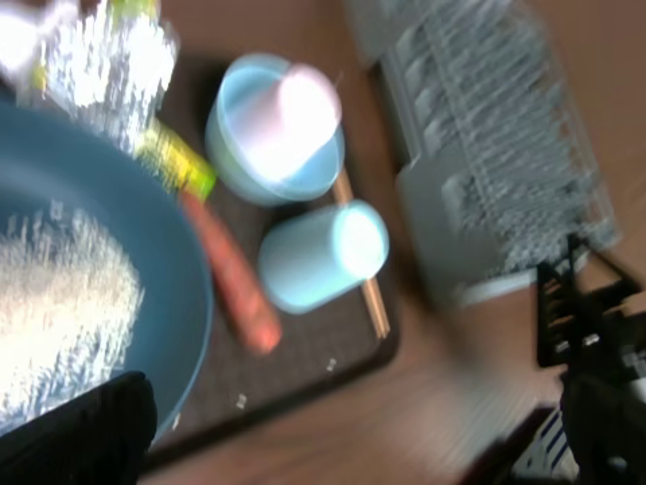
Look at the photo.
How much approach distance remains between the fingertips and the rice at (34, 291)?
~13.1 centimeters.
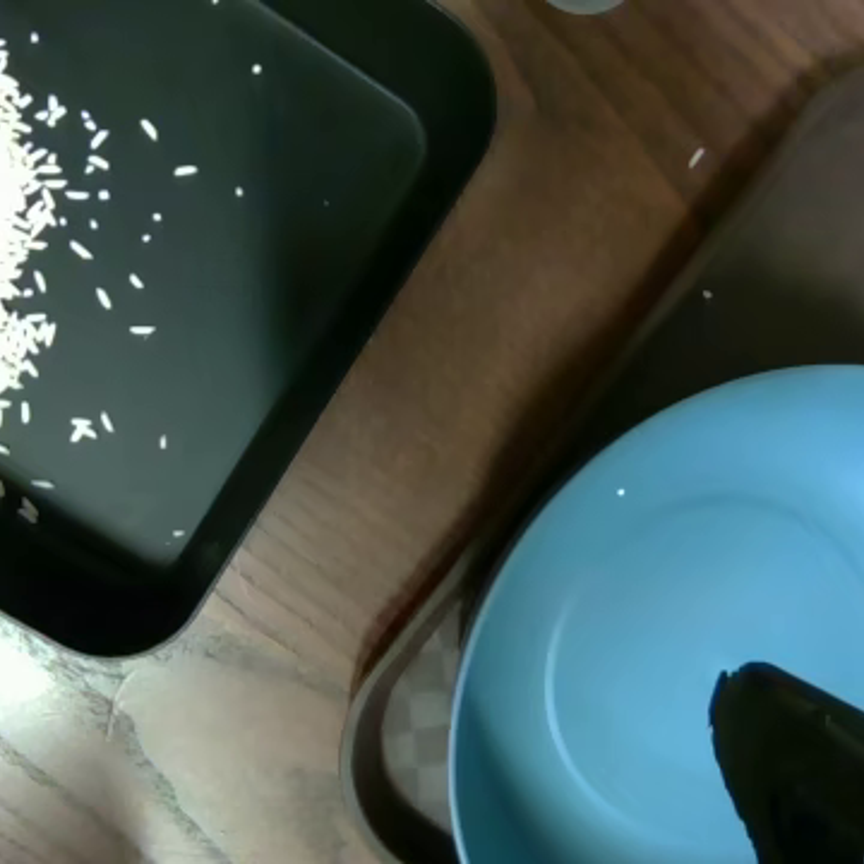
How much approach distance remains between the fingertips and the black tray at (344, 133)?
~17.3 centimeters.
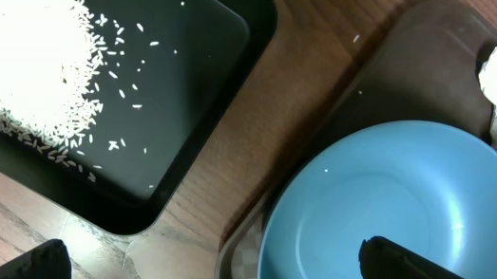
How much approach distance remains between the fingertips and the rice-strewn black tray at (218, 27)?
~17.3 centimeters.
